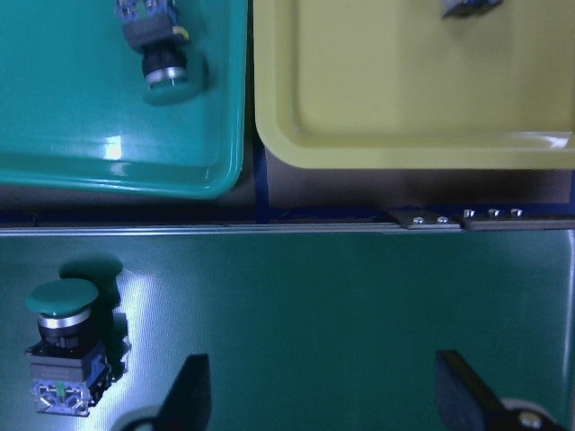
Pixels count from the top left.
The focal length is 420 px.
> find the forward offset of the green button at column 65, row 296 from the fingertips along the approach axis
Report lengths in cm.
Around 9 centimetres to go.
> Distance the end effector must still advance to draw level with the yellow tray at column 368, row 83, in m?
Looks like 0.15 metres.
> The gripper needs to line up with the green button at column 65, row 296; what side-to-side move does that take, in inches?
That's 6 inches to the left.
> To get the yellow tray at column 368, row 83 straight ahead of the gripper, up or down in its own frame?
It's up.
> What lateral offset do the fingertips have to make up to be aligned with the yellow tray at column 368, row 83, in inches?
About 2 inches to the right, I think.
